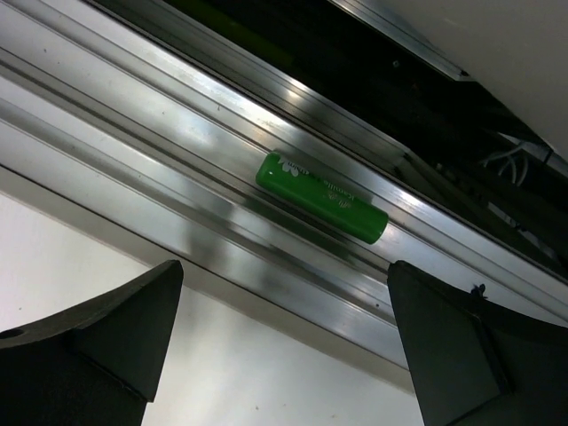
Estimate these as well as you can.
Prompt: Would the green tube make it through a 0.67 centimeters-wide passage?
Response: no

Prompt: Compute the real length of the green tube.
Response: Somewhere around 6.7 centimeters.

